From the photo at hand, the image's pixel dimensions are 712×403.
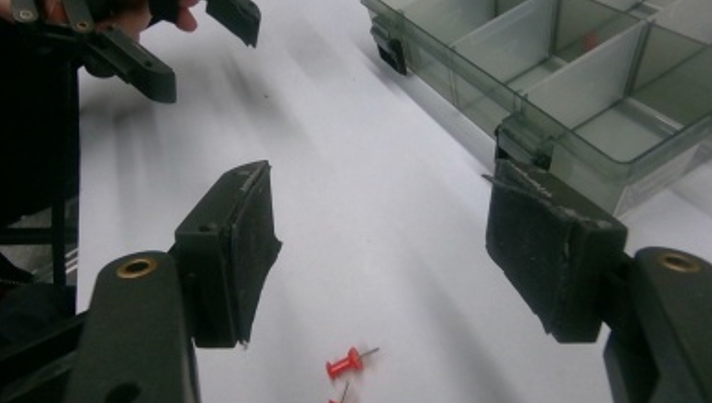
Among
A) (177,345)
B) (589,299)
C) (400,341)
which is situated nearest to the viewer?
(177,345)

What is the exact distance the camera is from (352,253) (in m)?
0.188

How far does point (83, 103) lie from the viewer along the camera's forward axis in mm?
366

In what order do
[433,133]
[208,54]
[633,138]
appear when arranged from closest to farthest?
[633,138] < [433,133] < [208,54]

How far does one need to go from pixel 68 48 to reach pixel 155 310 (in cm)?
19.5

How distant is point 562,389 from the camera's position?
5.23 inches

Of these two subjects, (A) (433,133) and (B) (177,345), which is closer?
(B) (177,345)

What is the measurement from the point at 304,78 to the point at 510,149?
0.168 metres

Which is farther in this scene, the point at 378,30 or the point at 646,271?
the point at 378,30

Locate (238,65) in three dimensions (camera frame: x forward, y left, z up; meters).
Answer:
(0.322, 0.095, 0.110)

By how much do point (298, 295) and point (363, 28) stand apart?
0.211 m

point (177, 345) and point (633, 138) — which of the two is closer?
point (177, 345)

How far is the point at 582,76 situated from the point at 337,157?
124mm

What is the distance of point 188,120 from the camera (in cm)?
29.6

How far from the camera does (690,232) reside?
0.151 m

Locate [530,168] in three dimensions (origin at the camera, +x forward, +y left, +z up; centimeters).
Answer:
(9.6, -4.2, 0.8)

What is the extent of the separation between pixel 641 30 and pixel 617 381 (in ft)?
0.514

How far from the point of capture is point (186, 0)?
0.249 m

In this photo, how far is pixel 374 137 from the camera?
22.8 centimetres

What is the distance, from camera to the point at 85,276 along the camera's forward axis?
9.18 inches

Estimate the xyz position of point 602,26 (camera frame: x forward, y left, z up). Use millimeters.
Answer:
(182, -113, 80)

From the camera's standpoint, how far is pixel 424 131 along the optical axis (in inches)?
8.65

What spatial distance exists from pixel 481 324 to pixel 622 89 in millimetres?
131
